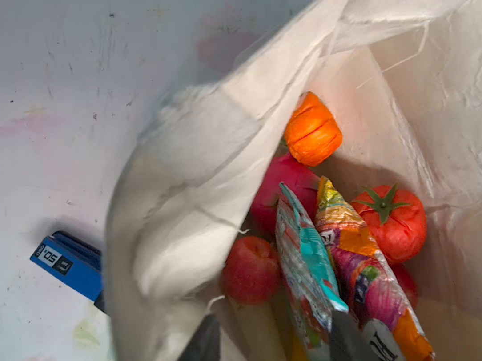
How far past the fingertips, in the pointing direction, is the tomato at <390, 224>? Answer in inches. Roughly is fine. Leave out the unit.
6
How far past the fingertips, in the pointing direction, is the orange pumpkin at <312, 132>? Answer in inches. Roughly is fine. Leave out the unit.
8
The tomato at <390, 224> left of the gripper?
No
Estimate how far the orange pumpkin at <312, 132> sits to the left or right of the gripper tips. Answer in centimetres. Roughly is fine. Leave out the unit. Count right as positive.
+4
